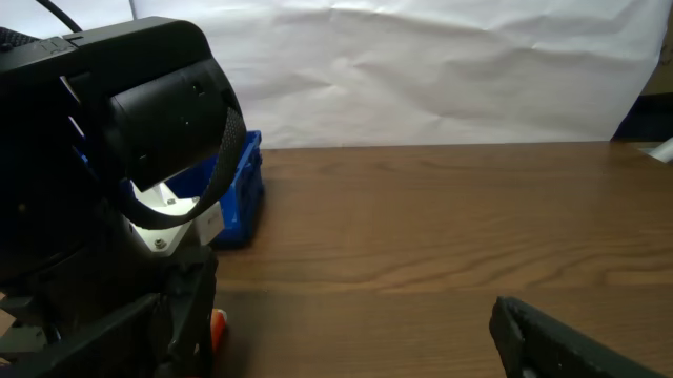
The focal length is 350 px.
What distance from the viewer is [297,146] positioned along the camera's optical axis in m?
0.607

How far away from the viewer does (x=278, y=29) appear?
20.08 inches

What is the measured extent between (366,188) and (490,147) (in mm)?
268

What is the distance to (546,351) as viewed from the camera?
0.246ft

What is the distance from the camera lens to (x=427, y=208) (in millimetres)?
444

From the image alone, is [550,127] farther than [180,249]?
Yes

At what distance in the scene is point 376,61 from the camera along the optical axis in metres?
0.534

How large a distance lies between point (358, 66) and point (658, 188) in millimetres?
465

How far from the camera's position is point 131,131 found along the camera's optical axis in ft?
0.416

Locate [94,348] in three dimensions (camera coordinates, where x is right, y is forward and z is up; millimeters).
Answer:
(-47, 67, -31)

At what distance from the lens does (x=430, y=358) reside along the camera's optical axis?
0.869 feet

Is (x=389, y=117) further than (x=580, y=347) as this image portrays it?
Yes

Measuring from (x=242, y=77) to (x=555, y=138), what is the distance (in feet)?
1.818

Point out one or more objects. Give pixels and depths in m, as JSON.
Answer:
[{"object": "white sheet", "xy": [442, 72], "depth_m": 0.546}]

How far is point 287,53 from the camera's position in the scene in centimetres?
52.6

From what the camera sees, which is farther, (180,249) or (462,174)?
(462,174)

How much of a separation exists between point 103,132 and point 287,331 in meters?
0.219

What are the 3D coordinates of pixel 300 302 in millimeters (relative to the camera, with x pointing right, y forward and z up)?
(-31, 314, -101)
